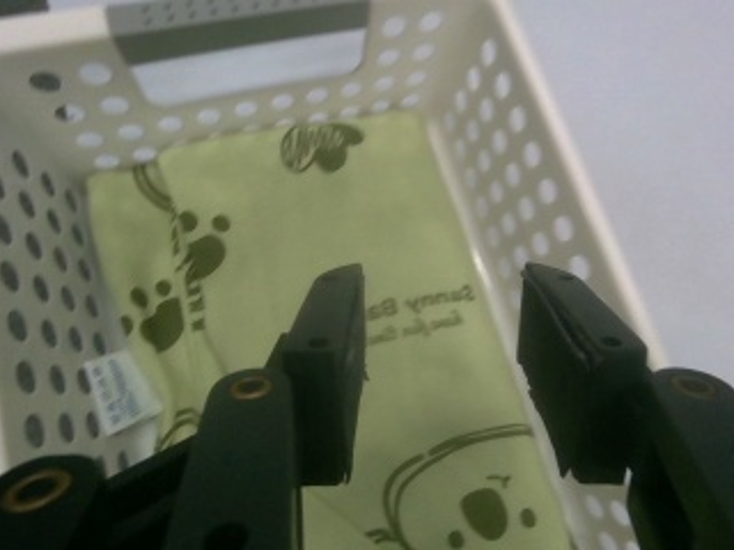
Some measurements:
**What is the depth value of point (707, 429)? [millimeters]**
Around 58 mm.

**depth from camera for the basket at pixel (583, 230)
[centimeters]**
The camera is 15.2 cm from the basket at pixel (583, 230).

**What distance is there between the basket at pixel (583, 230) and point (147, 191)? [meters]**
Looks like 0.164 m.

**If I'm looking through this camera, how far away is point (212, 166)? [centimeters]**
About 20.1 cm from the camera.

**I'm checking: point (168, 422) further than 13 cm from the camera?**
yes

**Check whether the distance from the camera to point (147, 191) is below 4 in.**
no

